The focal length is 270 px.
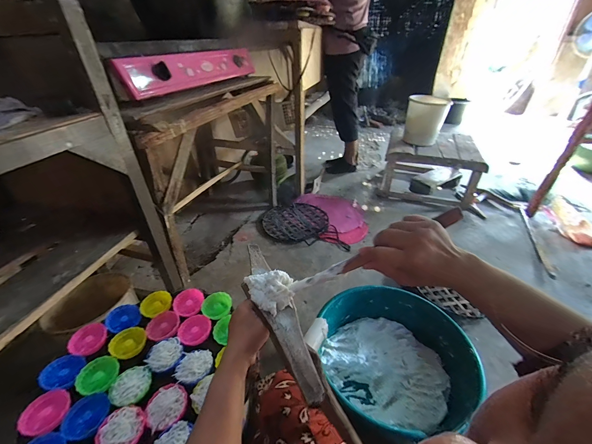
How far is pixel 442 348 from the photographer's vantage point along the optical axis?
82.6cm

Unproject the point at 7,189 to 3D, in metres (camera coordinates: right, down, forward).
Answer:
(-0.852, -0.095, 0.803)

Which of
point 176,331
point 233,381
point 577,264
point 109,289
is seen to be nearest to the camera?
point 233,381

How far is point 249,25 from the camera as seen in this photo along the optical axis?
4.086ft

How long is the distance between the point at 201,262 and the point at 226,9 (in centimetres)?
105.9

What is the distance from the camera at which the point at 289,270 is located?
4.076 feet

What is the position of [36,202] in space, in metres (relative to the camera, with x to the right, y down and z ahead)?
(-0.801, -0.061, 0.839)

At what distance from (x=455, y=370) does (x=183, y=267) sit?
35.12 inches

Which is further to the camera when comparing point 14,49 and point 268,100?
point 268,100

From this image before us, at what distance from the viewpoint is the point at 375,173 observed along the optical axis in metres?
2.11

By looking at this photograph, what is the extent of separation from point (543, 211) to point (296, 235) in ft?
4.53

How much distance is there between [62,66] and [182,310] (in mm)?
538

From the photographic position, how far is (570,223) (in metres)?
1.34

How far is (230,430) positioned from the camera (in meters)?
0.32

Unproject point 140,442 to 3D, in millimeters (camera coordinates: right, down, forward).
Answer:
(-219, 311, 384)

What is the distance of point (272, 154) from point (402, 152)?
2.621 ft

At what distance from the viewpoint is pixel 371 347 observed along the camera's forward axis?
2.788 ft

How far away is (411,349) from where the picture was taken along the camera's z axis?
840 millimetres

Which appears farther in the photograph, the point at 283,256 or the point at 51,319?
the point at 283,256

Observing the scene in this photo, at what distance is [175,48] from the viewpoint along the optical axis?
869 mm

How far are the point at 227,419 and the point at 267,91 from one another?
1.16m

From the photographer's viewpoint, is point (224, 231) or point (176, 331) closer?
point (176, 331)

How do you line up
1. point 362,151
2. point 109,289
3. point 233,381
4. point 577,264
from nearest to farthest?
point 233,381 < point 109,289 < point 577,264 < point 362,151
